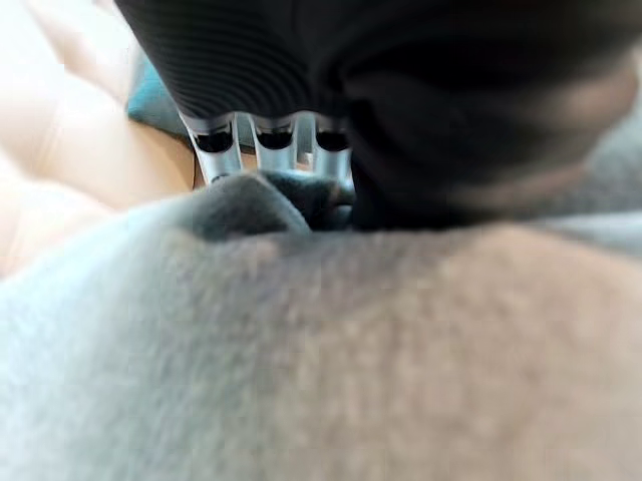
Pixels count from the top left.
The 3D distance between point (175, 228) and point (157, 171) comes to 56.9 centimetres.
From the lens, point (516, 191) is about 5.7 centimetres away.
Point (114, 170) is at a depth of 46.8 centimetres.
The z-distance from the camera to point (262, 235) is 7.2 centimetres.
